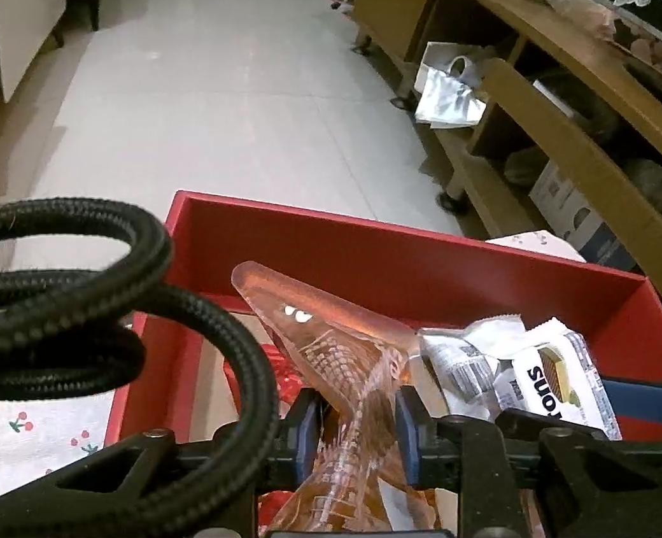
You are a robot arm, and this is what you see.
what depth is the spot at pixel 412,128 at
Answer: Approx. 109.5 cm.
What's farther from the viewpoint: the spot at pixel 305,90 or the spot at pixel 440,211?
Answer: The spot at pixel 305,90.
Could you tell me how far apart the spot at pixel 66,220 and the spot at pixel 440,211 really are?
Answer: Approx. 84.4 cm.
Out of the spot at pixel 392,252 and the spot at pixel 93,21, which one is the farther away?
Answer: The spot at pixel 93,21.
